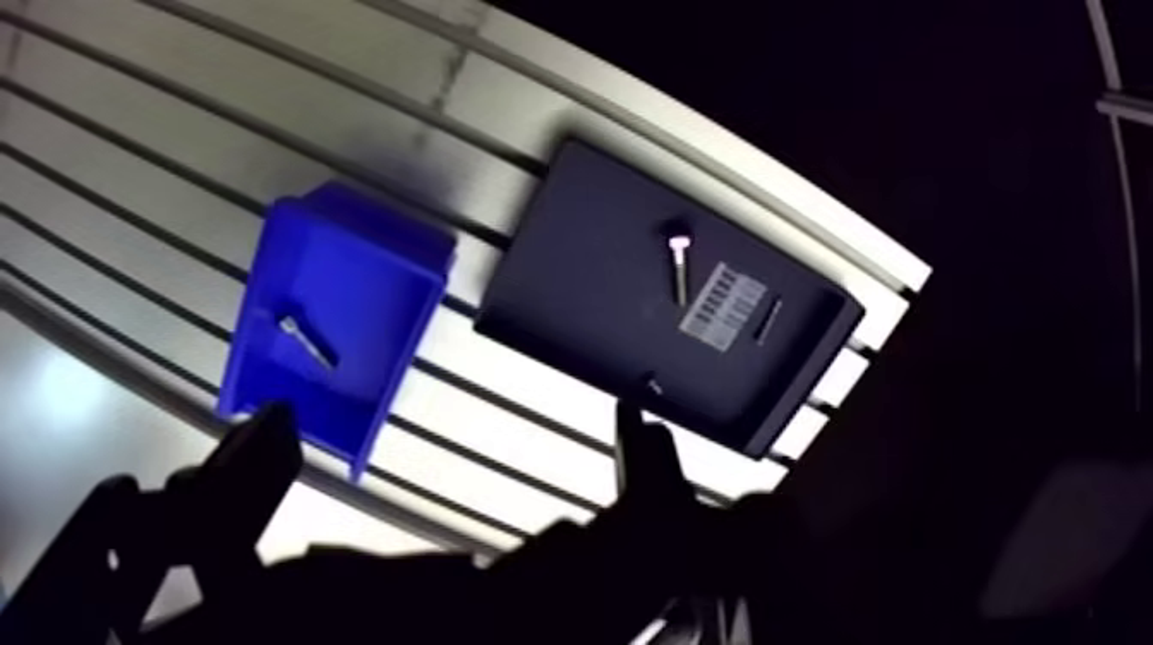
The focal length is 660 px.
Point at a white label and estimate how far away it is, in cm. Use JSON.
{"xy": [730, 306], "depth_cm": 40.2}
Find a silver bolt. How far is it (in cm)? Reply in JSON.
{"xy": [678, 266], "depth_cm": 38.1}
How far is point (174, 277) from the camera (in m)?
0.40
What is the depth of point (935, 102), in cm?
120.9
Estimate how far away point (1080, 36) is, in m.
1.11
